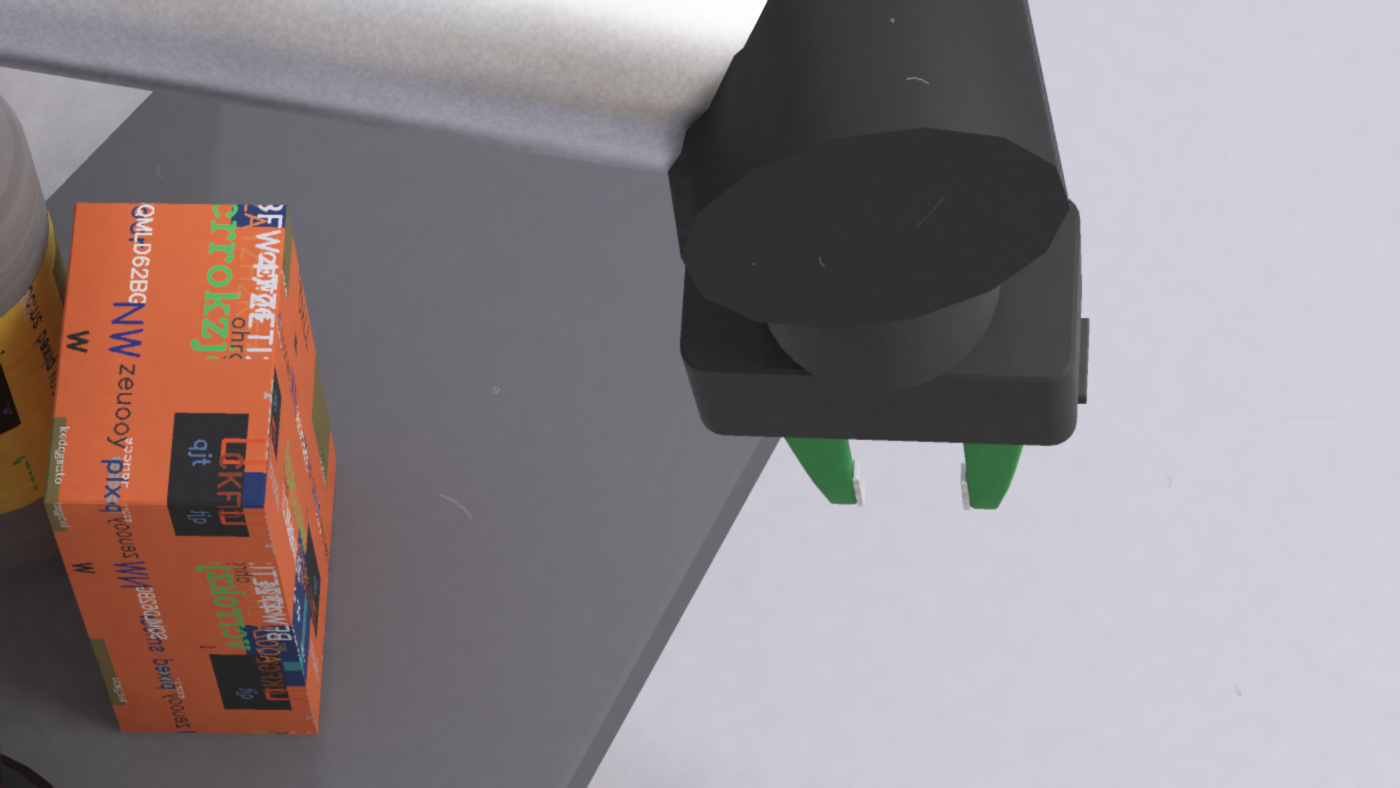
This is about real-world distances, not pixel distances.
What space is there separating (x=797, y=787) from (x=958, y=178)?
4.117 feet

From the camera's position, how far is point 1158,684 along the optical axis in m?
2.041

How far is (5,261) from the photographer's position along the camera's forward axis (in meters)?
1.185

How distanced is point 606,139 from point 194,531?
0.413m

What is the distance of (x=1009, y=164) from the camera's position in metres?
0.782

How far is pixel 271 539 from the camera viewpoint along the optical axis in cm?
117.8

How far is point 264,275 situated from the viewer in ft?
3.912

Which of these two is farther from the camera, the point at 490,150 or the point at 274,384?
the point at 490,150

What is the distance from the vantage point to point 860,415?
3.151ft

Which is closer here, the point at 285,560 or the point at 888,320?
the point at 888,320

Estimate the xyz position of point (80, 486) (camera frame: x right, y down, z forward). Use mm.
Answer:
(-173, 26, 1162)

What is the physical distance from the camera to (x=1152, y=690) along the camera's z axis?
203.9 centimetres

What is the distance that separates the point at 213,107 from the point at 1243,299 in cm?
85.4

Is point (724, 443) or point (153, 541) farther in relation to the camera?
point (724, 443)

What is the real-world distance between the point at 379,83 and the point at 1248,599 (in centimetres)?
133.7

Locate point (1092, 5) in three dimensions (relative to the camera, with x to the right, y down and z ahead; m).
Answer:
(0.210, -0.208, 2.224)

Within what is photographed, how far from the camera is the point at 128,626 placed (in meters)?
1.233
